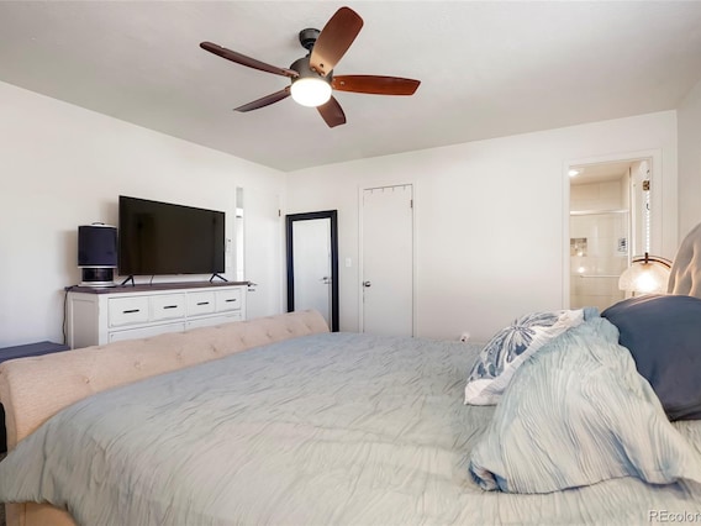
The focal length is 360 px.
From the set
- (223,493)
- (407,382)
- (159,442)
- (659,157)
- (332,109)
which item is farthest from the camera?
(659,157)

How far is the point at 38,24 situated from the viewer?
1.96 m

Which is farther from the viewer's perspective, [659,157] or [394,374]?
[659,157]

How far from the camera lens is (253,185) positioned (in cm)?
478

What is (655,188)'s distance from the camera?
11.2 ft

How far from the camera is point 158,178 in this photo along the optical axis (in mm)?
3639

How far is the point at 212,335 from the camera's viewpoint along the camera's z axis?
190 cm

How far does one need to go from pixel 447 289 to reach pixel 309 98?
112 inches

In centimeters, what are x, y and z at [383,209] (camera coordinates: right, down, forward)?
(40, -68, 463)

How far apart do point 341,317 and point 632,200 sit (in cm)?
377

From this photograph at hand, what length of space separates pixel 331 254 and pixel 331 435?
3.98m

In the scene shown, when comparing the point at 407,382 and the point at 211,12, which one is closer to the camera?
the point at 407,382

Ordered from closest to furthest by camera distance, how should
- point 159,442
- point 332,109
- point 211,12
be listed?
1. point 159,442
2. point 211,12
3. point 332,109

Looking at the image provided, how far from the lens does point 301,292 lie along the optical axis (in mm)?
5155

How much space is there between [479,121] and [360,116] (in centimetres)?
115

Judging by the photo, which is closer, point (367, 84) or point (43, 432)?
point (43, 432)

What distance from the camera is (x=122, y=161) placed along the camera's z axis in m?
3.32

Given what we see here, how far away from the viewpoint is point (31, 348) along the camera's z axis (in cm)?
248

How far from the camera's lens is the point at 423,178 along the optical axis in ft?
14.4

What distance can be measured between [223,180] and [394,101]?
2.34 metres

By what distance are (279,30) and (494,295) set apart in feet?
10.6

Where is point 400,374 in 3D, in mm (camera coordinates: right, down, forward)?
(213, 483, 1588)

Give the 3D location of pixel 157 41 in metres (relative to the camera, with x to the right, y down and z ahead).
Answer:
(-1.17, -1.34, 2.14)
